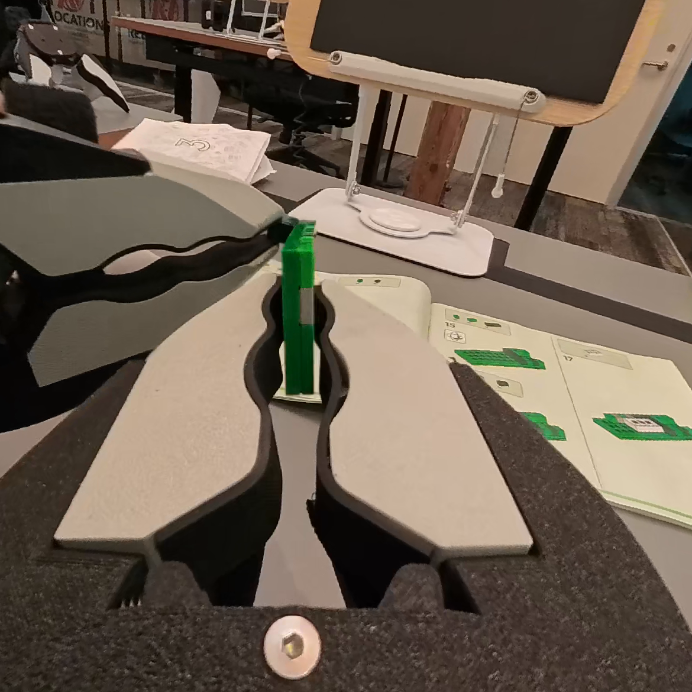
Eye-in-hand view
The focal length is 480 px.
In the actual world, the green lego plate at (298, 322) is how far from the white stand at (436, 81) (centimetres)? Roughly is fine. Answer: approx. 44cm
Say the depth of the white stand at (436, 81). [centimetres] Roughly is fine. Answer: approx. 45cm
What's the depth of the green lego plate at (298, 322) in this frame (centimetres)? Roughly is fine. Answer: approx. 10cm
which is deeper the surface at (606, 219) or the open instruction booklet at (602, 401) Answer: the surface at (606, 219)
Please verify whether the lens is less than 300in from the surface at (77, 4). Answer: yes
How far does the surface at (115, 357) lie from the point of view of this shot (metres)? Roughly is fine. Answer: approx. 0.15m
